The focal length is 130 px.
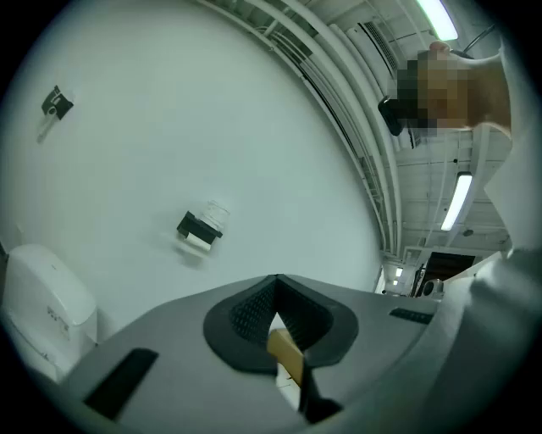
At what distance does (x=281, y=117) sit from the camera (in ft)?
2.383

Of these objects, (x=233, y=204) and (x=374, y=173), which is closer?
(x=233, y=204)

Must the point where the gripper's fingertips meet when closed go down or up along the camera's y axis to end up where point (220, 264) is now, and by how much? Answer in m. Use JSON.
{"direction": "down", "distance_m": 0.181}

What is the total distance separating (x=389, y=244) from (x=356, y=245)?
1.696 meters

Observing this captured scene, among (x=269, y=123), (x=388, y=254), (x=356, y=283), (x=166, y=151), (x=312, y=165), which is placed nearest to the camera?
(x=166, y=151)

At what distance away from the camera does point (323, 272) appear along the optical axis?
1062 mm

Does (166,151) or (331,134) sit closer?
(166,151)

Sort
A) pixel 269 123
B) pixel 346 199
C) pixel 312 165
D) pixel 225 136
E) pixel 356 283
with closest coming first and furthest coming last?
1. pixel 225 136
2. pixel 269 123
3. pixel 312 165
4. pixel 346 199
5. pixel 356 283

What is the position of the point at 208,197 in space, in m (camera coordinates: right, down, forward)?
(-0.278, -0.085, 0.536)

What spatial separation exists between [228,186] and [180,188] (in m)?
0.211

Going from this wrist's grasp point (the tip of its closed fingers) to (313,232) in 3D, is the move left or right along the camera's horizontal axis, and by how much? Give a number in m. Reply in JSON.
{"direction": "right", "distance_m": 0.317}

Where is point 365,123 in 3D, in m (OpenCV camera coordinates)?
(0.898, -0.884, 0.893)

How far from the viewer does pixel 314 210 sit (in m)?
0.930

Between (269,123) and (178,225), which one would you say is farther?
(269,123)

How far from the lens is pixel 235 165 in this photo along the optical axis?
23.25 inches

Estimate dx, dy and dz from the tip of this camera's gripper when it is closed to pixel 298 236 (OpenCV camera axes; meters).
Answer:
(0.179, 0.089, 0.742)

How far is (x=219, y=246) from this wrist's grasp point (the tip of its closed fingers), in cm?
53.7

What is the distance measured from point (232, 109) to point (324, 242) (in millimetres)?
1137

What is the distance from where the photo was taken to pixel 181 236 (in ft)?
1.576

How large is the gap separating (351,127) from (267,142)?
1.027m

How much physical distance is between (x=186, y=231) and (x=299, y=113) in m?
1.075

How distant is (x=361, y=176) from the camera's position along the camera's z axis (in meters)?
1.336

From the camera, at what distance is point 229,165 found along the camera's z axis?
0.575 meters

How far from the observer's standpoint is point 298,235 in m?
0.851

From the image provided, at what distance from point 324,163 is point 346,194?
47.6 centimetres

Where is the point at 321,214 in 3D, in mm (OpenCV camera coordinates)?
(402, -10, 981)

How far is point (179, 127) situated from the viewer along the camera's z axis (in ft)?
1.404
